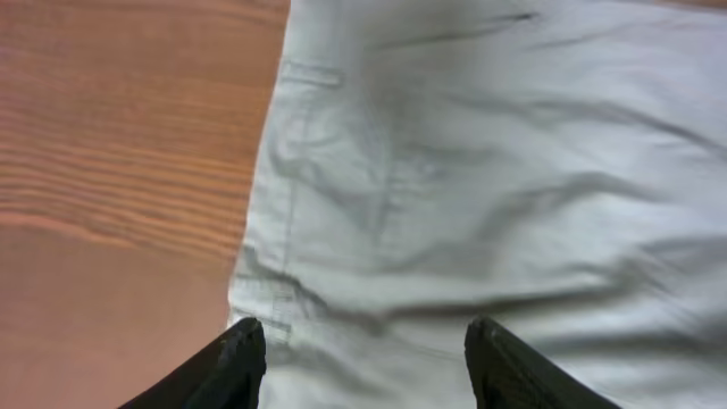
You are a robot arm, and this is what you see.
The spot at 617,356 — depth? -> Around 0.277 m.
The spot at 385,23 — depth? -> Around 0.292 m.
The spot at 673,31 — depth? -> Around 0.281 m.
